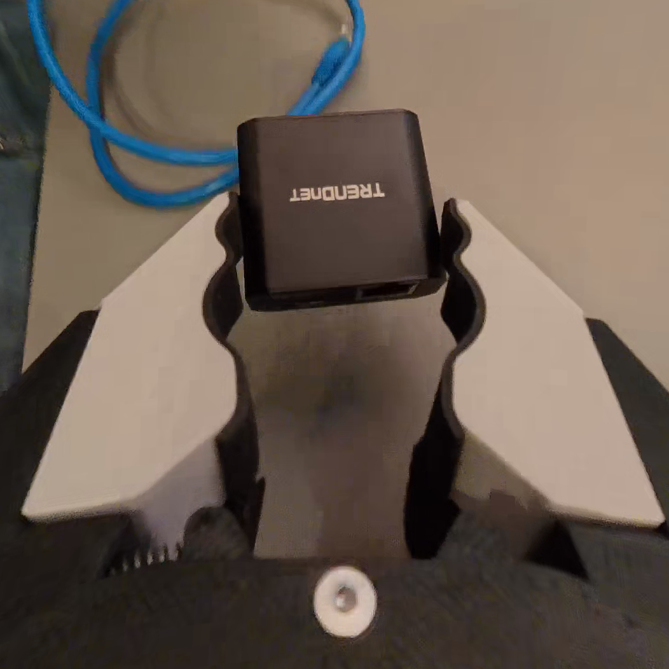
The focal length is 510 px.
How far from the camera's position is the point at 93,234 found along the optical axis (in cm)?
22.1

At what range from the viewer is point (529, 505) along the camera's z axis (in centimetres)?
6.8

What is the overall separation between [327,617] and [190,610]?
0.013 m

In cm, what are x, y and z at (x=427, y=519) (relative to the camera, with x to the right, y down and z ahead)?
(2.7, 5.1, 16.1)

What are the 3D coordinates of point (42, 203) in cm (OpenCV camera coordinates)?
(-13.5, -6.3, 23.2)

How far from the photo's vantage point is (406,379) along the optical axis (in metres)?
0.177

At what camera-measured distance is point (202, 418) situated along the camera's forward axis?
0.247 feet

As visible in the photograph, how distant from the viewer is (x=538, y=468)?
70 mm

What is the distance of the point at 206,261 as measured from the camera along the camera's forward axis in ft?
0.342

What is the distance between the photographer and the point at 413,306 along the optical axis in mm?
187

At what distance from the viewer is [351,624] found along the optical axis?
0.187 ft

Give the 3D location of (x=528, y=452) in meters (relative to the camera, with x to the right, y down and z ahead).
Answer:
(0.026, 0.015, 0.072)

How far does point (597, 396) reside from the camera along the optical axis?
0.079 m
